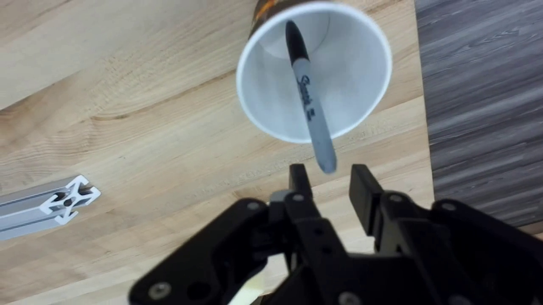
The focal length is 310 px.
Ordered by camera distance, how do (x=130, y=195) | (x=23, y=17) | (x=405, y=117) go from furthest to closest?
(x=130, y=195) → (x=405, y=117) → (x=23, y=17)

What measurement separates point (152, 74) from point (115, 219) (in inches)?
9.42

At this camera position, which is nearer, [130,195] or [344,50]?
[344,50]

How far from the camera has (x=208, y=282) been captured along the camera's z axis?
84mm

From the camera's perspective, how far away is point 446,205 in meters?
0.120

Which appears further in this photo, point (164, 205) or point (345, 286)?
point (164, 205)

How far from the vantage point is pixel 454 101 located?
1427mm

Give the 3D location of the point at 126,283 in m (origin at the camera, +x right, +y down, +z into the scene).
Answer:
(-0.262, 0.233, 0.556)

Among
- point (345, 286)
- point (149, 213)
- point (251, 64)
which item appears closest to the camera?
point (345, 286)

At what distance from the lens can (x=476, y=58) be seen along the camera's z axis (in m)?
1.286

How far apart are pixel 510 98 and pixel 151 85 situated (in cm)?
167.8

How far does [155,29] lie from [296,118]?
0.144 m

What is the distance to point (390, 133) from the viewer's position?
0.359 meters

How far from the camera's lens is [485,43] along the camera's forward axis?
1.244 m

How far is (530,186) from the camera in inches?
75.62

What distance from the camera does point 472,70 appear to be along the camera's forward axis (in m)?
1.328

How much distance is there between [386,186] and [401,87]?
15.9cm

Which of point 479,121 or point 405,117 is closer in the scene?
point 405,117

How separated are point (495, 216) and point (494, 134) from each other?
33.55 inches

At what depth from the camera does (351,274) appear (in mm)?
77

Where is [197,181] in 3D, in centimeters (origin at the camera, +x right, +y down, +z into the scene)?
(-9.4, 3.4, 38.6)

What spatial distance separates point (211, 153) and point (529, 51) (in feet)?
4.975

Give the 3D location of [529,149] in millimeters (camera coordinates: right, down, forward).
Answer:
(1390, -21, 1694)
